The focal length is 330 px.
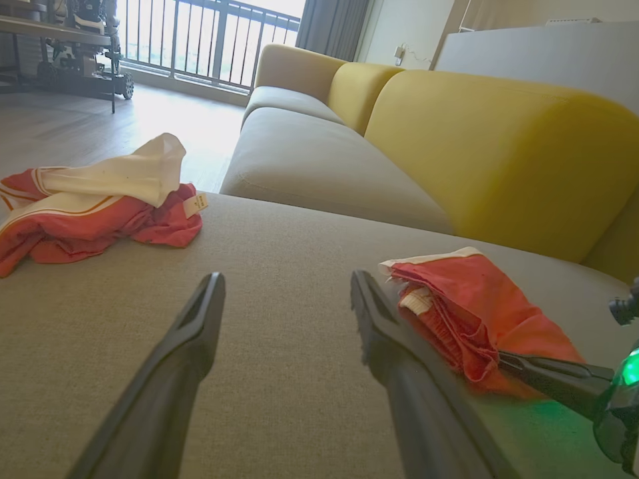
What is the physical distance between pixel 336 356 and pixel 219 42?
13.711 ft

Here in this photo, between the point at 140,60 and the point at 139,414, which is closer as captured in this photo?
the point at 139,414

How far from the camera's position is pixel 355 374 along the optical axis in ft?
0.862

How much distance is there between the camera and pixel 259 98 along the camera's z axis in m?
2.068

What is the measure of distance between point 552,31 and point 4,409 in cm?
157.3

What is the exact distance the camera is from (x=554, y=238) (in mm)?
822

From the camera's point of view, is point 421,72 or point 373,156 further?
point 421,72

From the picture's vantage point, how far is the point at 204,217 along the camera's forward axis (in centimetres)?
41.3

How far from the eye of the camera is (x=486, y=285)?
0.350 metres

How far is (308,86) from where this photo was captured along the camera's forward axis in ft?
9.262

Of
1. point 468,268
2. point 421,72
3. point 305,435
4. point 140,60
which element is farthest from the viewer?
point 140,60

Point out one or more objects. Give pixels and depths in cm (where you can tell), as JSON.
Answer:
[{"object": "rounded yellow backrest", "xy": [492, 146], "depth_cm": 83.9}, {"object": "garment", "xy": [478, 305]}, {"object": "barred railing", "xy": [206, 46], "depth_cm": 356.9}]

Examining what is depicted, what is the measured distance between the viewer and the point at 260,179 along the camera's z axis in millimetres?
733

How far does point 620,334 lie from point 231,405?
19.80 inches

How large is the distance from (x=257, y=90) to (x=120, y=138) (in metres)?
1.081

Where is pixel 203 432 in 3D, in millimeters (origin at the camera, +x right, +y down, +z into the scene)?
(-74, 124, 195)

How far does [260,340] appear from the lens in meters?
0.264

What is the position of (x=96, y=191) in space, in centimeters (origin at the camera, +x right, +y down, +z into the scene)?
(-23.1, -5.1, 31.6)
